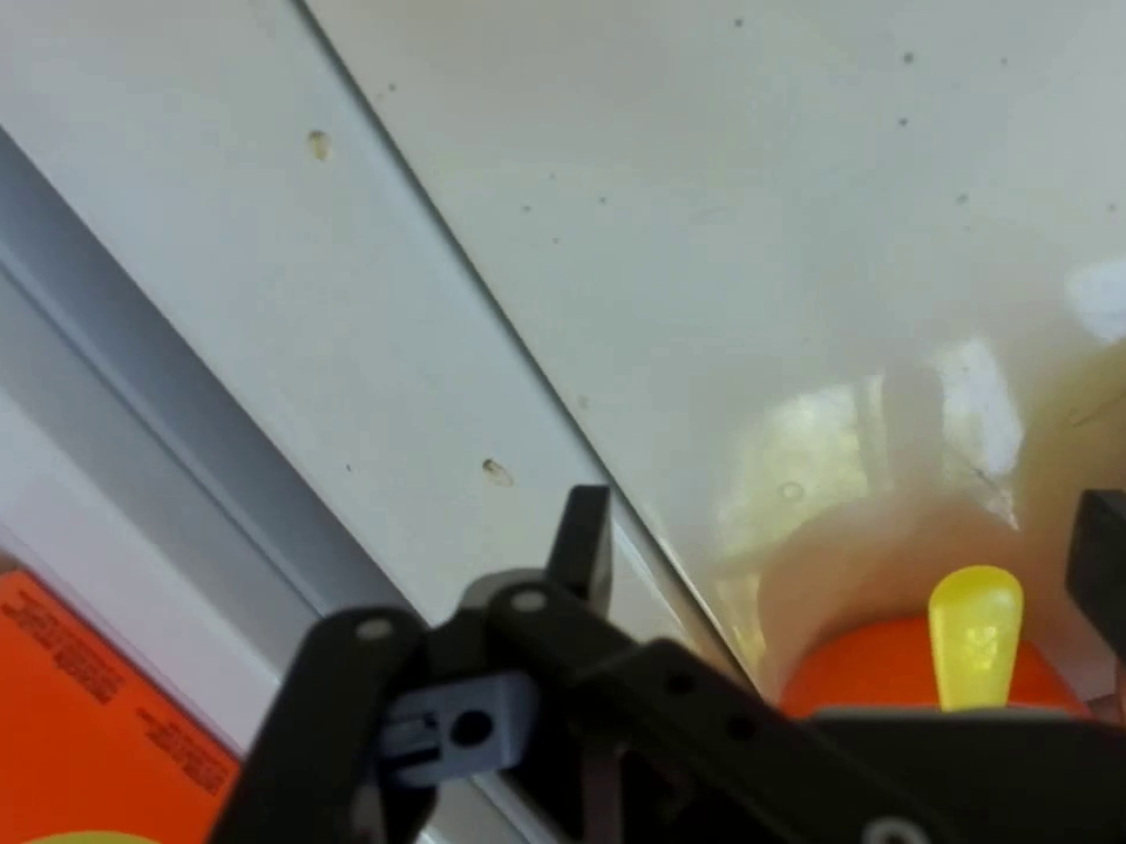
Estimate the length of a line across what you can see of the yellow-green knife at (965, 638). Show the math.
Physical span ~ 2.2 cm
Edge pixels: (929, 638), (1019, 638)
Span in pixels = 1019 - 929 = 90 px
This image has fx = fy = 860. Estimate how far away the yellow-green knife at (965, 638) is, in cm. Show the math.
Distance = focal length * physical span / span in pixels = 860 * 2.2 / 90 = 21.0 cm
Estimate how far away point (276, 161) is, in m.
0.22
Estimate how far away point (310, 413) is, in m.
0.26
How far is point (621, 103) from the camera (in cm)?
21.1
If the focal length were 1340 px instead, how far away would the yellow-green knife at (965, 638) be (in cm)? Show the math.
Distance = focal length * physical span / span in pixels = 1340 * 2.2 / 90 = 32.8 cm
